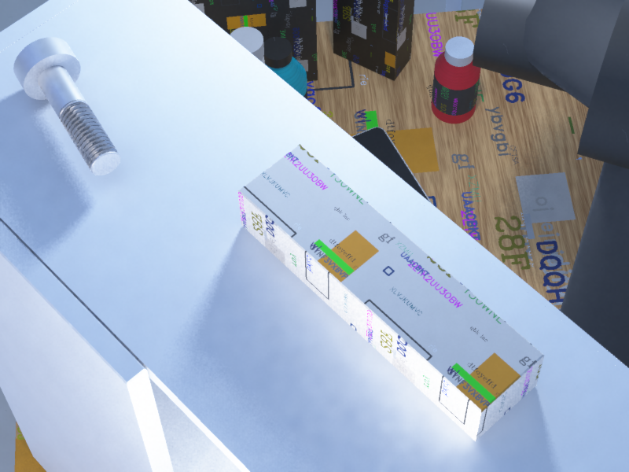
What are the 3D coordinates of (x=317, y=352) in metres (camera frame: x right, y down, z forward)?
(0.002, 0.065, 0.764)

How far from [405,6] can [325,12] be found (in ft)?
3.904

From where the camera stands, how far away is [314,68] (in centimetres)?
151.0

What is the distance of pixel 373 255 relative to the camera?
2.473 feet

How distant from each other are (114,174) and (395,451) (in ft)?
0.806

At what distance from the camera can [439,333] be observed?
72.7 centimetres

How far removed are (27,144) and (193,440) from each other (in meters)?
0.228

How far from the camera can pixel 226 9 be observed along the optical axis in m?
1.414

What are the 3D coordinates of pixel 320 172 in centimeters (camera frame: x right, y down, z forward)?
(0.3, -3.6, 78.4)

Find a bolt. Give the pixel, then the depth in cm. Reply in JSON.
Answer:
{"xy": [57, 85], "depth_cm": 83.3}

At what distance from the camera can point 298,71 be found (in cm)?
138.5

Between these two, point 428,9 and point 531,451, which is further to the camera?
point 428,9

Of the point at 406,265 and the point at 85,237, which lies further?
the point at 85,237

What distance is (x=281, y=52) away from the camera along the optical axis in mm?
1358

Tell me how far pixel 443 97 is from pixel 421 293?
74.8 cm

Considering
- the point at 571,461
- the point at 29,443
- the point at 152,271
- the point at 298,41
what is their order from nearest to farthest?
the point at 571,461, the point at 152,271, the point at 29,443, the point at 298,41

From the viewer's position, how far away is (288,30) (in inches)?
57.18

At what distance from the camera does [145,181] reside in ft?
2.717
